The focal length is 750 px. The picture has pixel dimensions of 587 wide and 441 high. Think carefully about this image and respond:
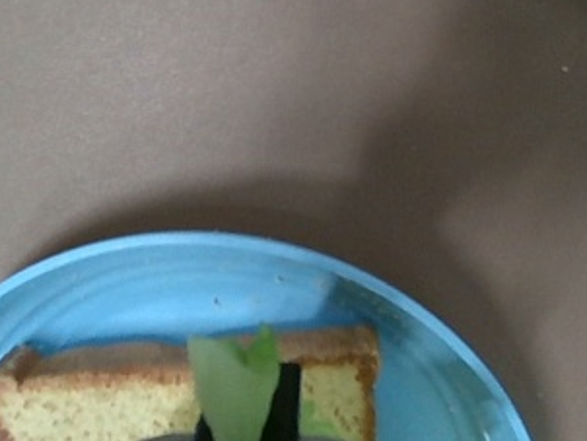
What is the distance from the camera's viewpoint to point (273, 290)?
8.87 inches

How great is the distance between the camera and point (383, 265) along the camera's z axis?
0.233 m

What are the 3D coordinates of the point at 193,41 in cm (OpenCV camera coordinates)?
(-2.9, -5.1, 21.3)

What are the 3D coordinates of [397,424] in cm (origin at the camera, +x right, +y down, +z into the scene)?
(3.2, 6.2, 23.9)

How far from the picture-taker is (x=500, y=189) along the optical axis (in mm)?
221

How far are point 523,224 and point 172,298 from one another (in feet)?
0.350

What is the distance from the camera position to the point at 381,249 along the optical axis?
9.08 inches

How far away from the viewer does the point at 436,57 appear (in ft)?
0.682

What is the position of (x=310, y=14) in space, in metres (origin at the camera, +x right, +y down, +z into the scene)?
(0.005, -0.058, 0.207)

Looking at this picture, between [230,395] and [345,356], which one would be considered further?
[345,356]

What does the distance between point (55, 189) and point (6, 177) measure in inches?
0.61

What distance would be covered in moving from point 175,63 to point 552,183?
11.5 cm

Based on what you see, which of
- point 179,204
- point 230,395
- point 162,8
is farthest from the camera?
point 179,204

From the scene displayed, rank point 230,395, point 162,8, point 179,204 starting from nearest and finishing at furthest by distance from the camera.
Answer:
point 230,395 < point 162,8 < point 179,204

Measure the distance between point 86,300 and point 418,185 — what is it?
0.339 feet

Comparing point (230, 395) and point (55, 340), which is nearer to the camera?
point (230, 395)

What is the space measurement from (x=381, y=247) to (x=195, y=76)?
76 mm

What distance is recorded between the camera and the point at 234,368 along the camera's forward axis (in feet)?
0.516

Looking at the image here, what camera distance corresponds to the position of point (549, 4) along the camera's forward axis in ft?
0.656

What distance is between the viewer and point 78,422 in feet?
0.764

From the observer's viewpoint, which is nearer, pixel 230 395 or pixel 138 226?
pixel 230 395

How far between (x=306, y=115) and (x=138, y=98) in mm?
49

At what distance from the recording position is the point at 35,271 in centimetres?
21.0
